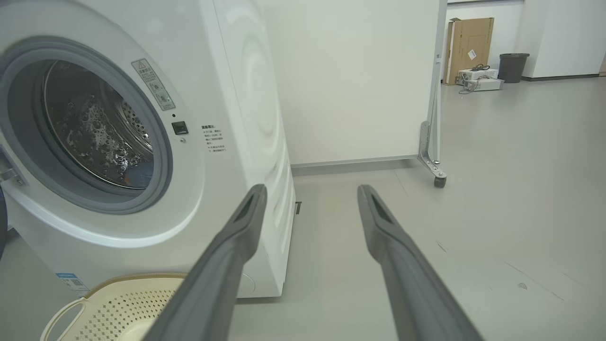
Depth comparison of the point at (288, 260) and the point at (296, 91): the farther is the point at (296, 91).
Depth comparison of the point at (46, 86) and the point at (495, 235): the farther is the point at (495, 235).
Depth comparison of the point at (361, 116) and the point at (149, 252): the farther is the point at (361, 116).
As far as I can tell, the point at (56, 283) is 28.5 inches from the camera.
The straight-line distance between the point at (495, 235) and the point at (56, 283) is 54.3 inches.
distance from the point at (361, 116) to the point at (288, 260) is roughly 25.5 inches
As the crow flies, the point at (296, 91) to the point at (149, 252) is 29.2 inches.
